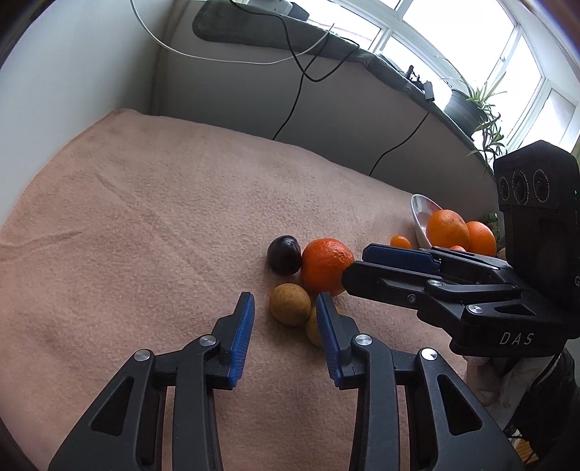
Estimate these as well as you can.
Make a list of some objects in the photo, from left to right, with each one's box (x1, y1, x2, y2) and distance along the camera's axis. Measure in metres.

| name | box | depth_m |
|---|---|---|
| black round fruit | [267, 235, 302, 276] | 0.148 |
| brown round fruit | [269, 283, 311, 326] | 0.124 |
| orange fruit | [301, 238, 354, 296] | 0.139 |
| brown round fruit | [306, 307, 322, 348] | 0.122 |
| white bowl | [411, 194, 442, 250] | 0.297 |
| orange fruit | [426, 209, 469, 248] | 0.230 |

